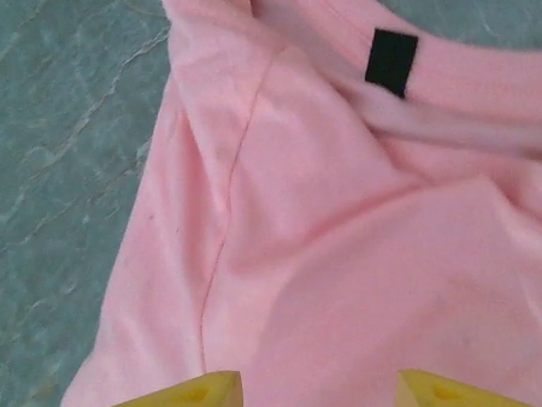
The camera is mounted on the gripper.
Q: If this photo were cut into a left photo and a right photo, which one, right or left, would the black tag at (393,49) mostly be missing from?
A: left
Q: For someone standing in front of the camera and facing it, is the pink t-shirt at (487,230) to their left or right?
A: left
